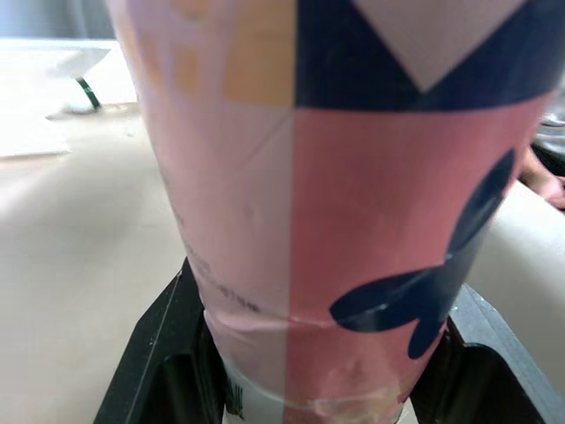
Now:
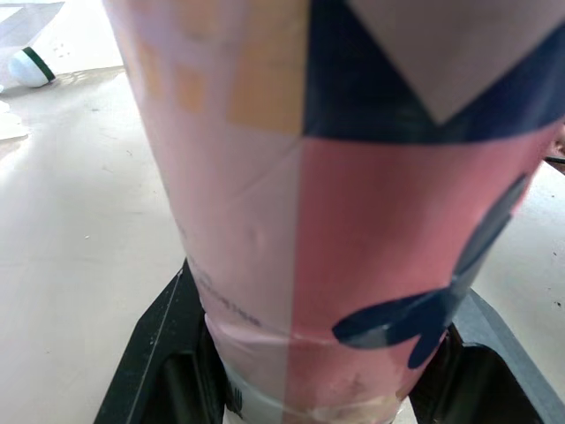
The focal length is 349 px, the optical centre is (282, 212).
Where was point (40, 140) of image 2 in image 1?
[77, 157]
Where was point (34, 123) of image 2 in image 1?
[76, 143]
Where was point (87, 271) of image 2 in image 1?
[97, 271]
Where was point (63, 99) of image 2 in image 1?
[104, 124]
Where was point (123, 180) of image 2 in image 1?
[143, 196]
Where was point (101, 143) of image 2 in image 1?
[129, 163]
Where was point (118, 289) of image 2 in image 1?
[121, 289]
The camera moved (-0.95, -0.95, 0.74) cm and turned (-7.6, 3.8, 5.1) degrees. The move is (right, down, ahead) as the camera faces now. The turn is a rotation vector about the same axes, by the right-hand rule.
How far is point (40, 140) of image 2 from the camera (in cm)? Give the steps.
In image 1: (77, 157)
Lens distortion: small
Without the rotation = (77, 157) rotated by (7.6, -3.8, -5.1) degrees = (32, 126)
Disparity in y = 126 - 140 = -14 px
Pixels from centre = 126 - 212 = -86 px
Depth = (focal length × move down - pixels from centre × move ahead) / disparity = (349 × (-0.95) - (-86) × 0.74) / (-14) = (-331.55 - (-63.64)) / (-14) = -267.91 / (-14) = 19.1 cm
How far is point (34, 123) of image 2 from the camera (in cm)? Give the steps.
In image 1: (76, 143)
Lens distortion: small
Without the rotation = (76, 143) rotated by (7.6, -3.8, -5.1) degrees = (28, 111)
Disparity in y = 111 - 123 = -12 px
Pixels from centre = 111 - 212 = -101 px
Depth = (focal length × move down - pixels from centre × move ahead) / disparity = (349 × (-0.95) - (-101) × 0.74) / (-12) = (-331.55 - (-74.74)) / (-12) = -256.81 / (-12) = 21.4 cm
